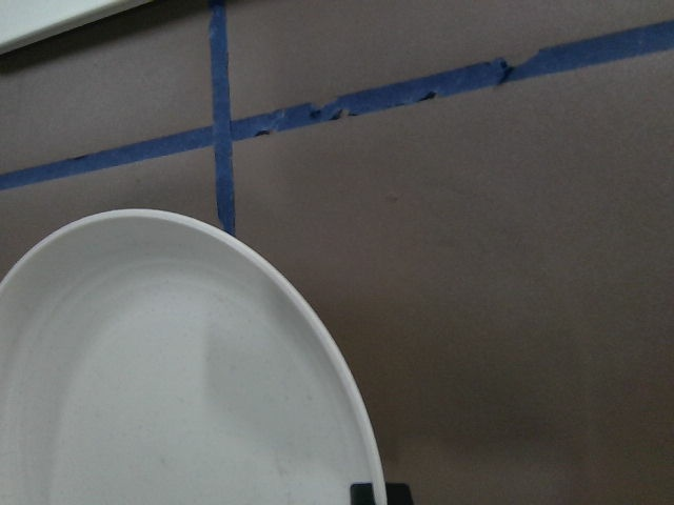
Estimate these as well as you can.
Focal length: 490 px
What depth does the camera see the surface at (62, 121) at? 10.6 inches
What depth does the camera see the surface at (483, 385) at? 6.9 inches
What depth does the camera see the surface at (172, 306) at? 8.0 inches
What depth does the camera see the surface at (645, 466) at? 6.1 inches
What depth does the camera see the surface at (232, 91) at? 8.9 inches
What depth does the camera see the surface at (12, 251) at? 11.0 inches
